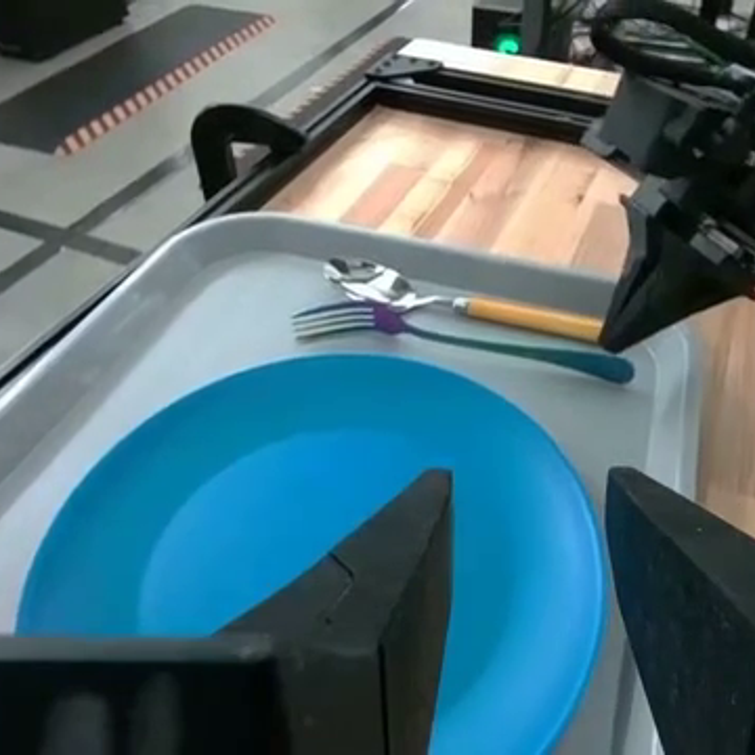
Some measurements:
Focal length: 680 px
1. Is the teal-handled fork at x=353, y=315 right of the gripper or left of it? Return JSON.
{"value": "left"}
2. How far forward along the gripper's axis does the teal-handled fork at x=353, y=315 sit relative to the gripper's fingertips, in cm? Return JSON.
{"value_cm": 33.4}
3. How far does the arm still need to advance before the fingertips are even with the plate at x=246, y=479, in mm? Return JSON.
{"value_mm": 215}
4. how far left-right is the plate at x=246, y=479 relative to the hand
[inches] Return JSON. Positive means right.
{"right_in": -5.1}
